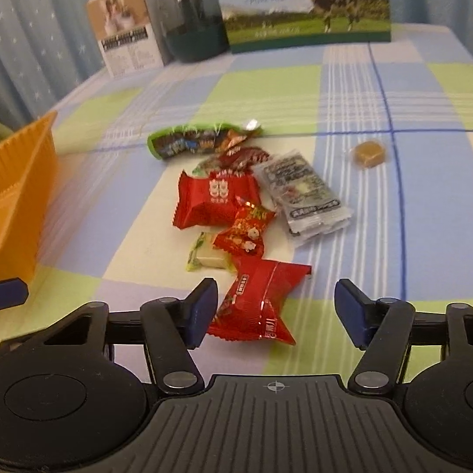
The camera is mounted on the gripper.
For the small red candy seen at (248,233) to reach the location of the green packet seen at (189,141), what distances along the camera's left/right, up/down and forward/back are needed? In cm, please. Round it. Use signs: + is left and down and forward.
(7, -8, 9)
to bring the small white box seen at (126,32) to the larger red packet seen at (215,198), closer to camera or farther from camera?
closer
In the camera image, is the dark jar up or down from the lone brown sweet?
up
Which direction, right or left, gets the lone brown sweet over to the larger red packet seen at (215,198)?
left
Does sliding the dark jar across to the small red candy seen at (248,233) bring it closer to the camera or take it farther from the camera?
closer
